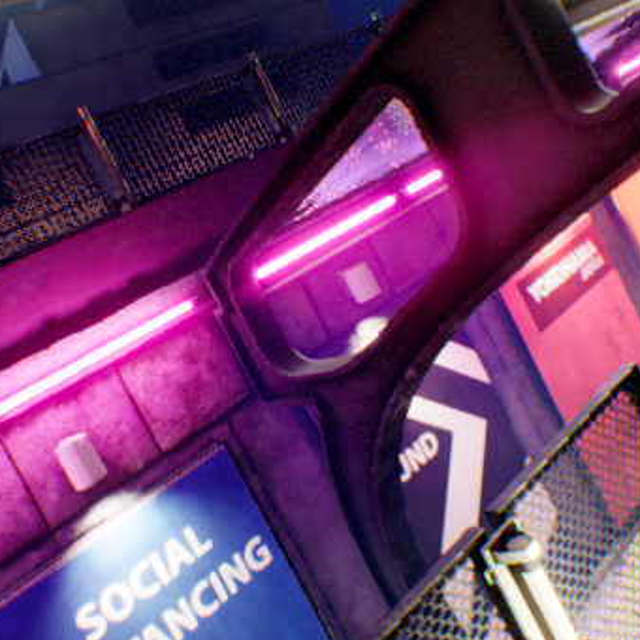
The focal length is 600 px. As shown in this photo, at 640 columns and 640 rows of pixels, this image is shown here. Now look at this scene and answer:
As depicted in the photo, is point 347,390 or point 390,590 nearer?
point 347,390

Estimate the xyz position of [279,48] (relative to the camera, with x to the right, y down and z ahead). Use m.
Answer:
(-2.45, -15.62, 34.12)

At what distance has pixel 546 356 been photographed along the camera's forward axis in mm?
9130

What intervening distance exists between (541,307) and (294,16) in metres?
31.8

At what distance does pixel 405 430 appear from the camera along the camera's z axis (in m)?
7.44

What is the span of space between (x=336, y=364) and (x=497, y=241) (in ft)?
6.37

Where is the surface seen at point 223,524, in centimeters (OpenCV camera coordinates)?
(-98, 201, 592)

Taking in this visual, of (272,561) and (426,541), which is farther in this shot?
(426,541)

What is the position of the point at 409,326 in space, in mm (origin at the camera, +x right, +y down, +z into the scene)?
(545, 38, 4001)

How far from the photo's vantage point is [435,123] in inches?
124

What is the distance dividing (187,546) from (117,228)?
320 centimetres

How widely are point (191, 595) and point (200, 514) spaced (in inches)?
28.5

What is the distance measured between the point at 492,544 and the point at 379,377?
7.03 ft

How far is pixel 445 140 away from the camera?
10.4 feet

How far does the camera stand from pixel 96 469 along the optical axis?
16.4ft

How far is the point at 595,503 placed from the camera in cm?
941

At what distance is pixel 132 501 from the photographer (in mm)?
5526

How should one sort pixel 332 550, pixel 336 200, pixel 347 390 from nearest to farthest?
pixel 347 390, pixel 332 550, pixel 336 200

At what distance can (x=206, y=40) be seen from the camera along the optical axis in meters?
31.5

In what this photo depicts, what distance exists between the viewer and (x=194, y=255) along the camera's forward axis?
634 cm

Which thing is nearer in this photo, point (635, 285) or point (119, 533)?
point (119, 533)

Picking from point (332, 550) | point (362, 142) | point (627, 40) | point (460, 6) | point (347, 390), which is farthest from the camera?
point (627, 40)

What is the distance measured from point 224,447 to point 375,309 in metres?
2.68
